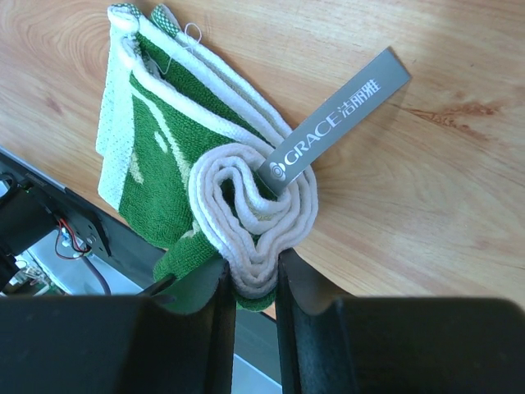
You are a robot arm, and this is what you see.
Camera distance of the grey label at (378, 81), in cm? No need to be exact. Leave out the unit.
10
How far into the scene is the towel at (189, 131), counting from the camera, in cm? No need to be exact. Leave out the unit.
13
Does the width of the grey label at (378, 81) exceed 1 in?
no
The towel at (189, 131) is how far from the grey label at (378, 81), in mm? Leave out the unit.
75
